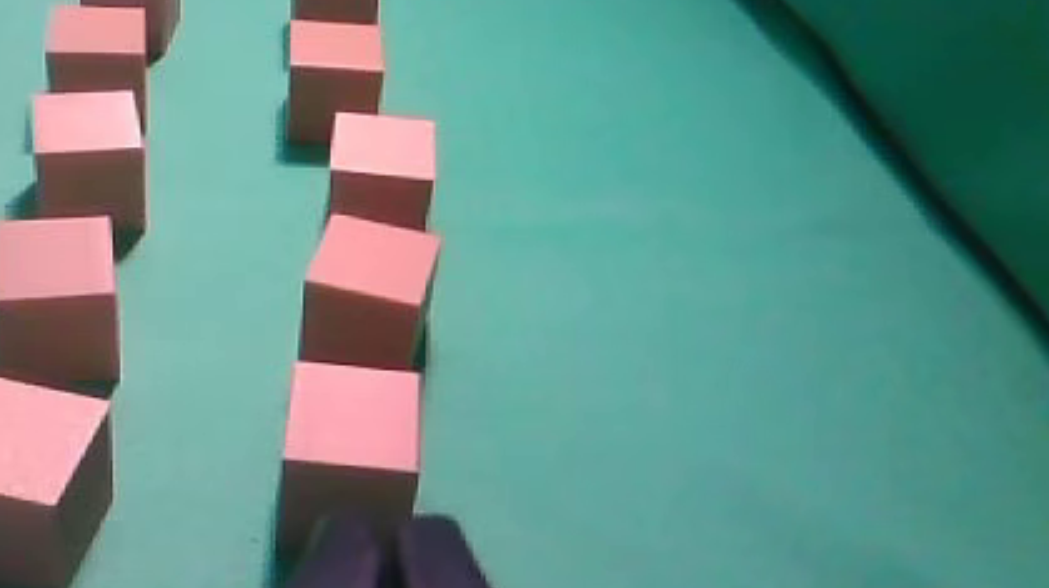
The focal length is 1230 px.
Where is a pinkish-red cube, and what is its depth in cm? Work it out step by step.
Location: (381, 156)
Edges: (332, 165), (434, 175)
Size in the image = √((434 − 332)² + (175 − 165)²) = 102 px
Physical size ≈ 2.9 cm
Distance from the camera = focal length × physical size ÷ size in the image = 1230 × 2.9 ÷ 102 = 35.0 cm
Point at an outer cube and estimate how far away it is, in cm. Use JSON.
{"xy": [53, 286], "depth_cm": 29.5}
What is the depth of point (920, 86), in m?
0.43
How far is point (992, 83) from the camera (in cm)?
39.2
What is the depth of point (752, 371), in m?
0.34
